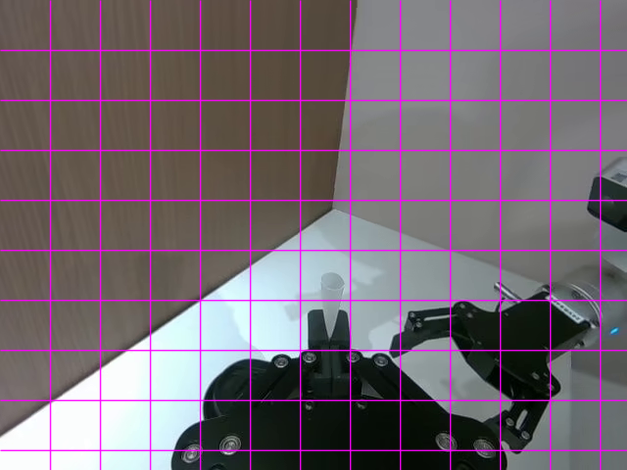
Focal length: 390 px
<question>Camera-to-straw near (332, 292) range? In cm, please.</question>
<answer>16.3 centimeters</answer>
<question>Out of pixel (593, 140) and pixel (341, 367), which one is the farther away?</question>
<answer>Pixel (593, 140)</answer>
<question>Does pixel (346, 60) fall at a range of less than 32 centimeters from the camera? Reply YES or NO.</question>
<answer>NO</answer>
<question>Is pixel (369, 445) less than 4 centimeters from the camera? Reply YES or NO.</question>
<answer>NO</answer>
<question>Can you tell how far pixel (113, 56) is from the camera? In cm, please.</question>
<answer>34.5 centimeters</answer>
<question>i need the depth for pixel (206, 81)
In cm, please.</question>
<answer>44.7 centimeters</answer>
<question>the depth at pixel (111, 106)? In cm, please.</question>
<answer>36.2 centimeters</answer>
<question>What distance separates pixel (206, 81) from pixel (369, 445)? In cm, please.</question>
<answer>43.9 centimeters</answer>
